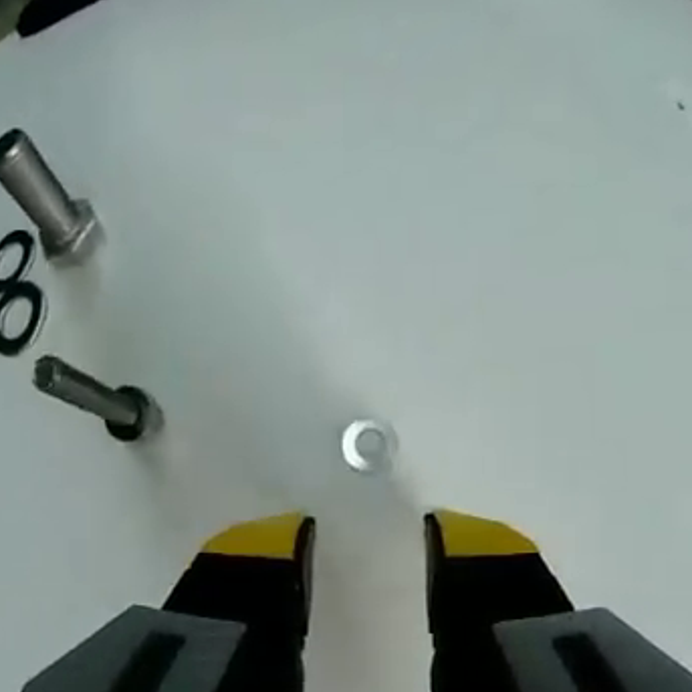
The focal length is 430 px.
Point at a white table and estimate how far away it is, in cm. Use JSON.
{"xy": [523, 146], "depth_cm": 19.7}
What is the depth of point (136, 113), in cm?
20.0
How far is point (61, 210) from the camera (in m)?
0.142
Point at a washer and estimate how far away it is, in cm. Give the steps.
Location: (368, 444)
Edge pixels: (341, 446), (394, 446)
Apparent span = 394 − 341 = 53 px
Real span ≈ 1.8 cm
Depth = focal length × real span ÷ apparent span = 430 × 1.8 ÷ 53 = 14.6 cm
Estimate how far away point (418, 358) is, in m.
0.152
